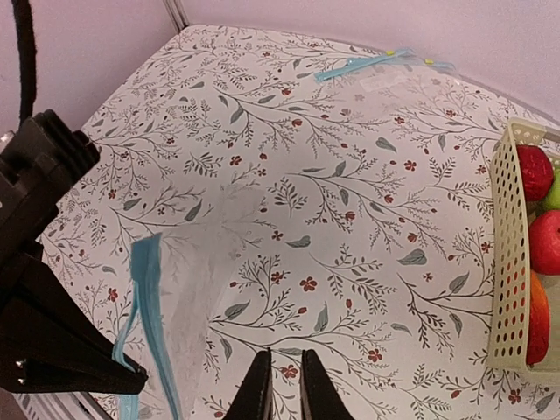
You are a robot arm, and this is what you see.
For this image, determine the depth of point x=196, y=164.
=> 41.6 centimeters
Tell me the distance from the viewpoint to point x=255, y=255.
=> 33.8 centimeters
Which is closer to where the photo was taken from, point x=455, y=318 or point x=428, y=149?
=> point x=455, y=318
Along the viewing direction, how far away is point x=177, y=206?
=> 38.7 centimeters
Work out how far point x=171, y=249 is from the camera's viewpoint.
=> 35.8 centimeters
